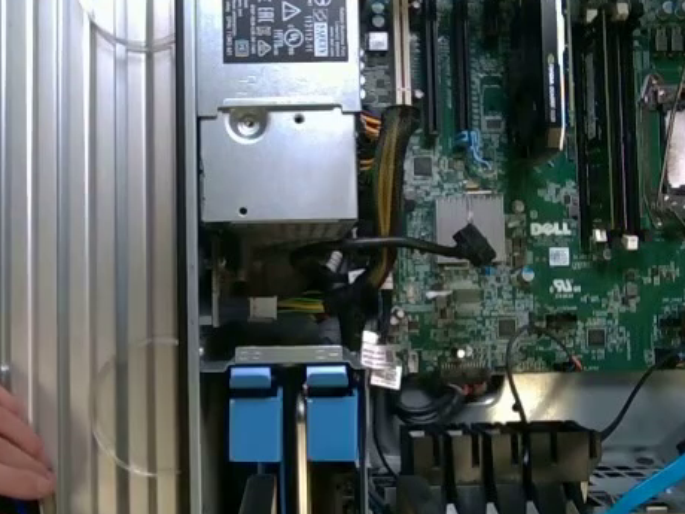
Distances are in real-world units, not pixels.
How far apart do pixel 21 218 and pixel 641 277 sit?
42.0cm

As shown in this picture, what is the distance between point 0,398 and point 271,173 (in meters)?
0.254

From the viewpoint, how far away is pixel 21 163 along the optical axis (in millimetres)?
392

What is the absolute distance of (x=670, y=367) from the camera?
1.289 ft

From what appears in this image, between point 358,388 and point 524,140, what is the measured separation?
19.3 centimetres

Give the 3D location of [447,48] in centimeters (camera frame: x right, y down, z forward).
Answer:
(6.8, -13.7, 39.6)

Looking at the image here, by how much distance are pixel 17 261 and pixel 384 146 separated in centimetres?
26.7

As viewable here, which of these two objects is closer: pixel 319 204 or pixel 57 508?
pixel 319 204

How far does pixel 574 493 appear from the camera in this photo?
30.8 cm

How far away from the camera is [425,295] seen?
1.266 ft

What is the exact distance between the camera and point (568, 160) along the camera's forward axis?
398mm

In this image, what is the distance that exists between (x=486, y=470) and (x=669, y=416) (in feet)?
0.576

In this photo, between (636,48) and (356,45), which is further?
(636,48)

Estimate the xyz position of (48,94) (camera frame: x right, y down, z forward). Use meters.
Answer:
(-0.206, -0.114, 0.397)

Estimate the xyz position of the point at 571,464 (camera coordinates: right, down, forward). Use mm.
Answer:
(118, 108, 310)

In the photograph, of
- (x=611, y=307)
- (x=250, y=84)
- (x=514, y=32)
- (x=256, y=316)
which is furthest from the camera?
(x=611, y=307)

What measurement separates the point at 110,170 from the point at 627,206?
344 millimetres

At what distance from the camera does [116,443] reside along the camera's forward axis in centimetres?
38.6

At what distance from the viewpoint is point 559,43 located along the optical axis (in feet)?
1.075

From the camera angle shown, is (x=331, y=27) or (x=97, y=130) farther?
(x=97, y=130)

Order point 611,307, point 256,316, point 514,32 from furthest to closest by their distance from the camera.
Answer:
1. point 611,307
2. point 514,32
3. point 256,316

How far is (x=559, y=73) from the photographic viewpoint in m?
0.326

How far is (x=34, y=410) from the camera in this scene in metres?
0.383
